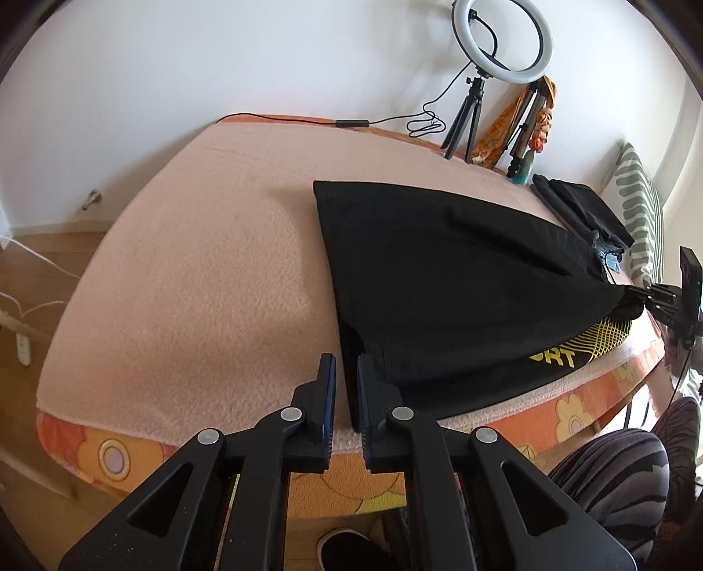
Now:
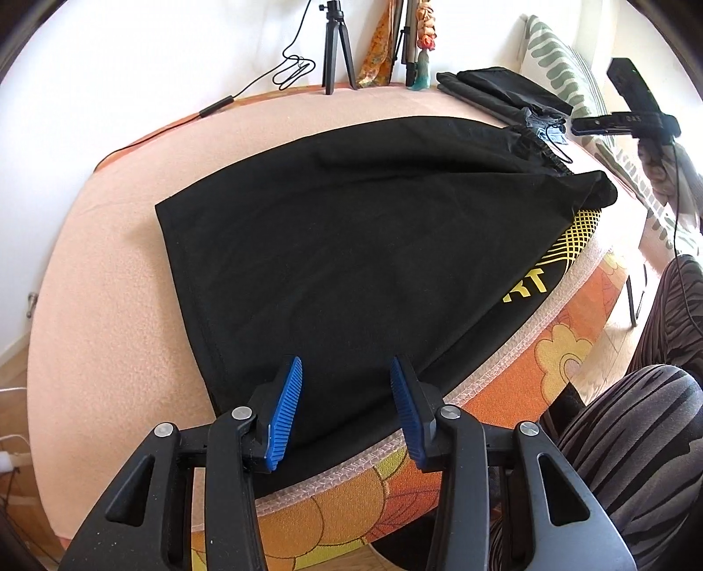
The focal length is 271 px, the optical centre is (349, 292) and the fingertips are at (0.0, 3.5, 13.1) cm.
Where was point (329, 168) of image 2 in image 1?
[452, 223]
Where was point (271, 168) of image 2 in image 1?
[416, 202]
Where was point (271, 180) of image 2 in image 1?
[412, 211]
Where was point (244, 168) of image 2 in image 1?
[397, 191]
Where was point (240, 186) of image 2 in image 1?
[389, 203]
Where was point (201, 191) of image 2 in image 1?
[358, 191]
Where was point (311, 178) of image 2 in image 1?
[438, 223]
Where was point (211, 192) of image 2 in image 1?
[366, 196]
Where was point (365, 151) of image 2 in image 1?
[483, 222]
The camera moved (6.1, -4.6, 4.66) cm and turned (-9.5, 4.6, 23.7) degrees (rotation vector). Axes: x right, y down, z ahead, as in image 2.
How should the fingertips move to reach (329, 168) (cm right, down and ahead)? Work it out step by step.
Match in image 1: (452, 223)
Lens distortion: too large to triangulate
Estimated depth ~ 20.7 cm
Right of the camera ~ -1.6 cm
Down from the camera ~ -10.2 cm
Offset = (right, down, depth) - fingertips = (-1.6, -10.2, 20.7) - (0.0, 3.5, 13.1) = (-1.6, -13.7, 7.6) cm
Between the fingers? no
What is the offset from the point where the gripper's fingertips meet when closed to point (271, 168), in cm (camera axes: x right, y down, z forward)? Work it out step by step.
Match in image 1: (416, 202)
Lens distortion: too large to triangulate
Estimated depth ~ 19.6 cm
Right of the camera ~ -6.3 cm
Down from the camera ~ -9.9 cm
Offset = (right, down, depth) - fingertips = (-6.3, -9.9, 19.6) - (0.0, 3.5, 13.1) = (-6.3, -13.4, 6.5) cm
Between the fingers? no
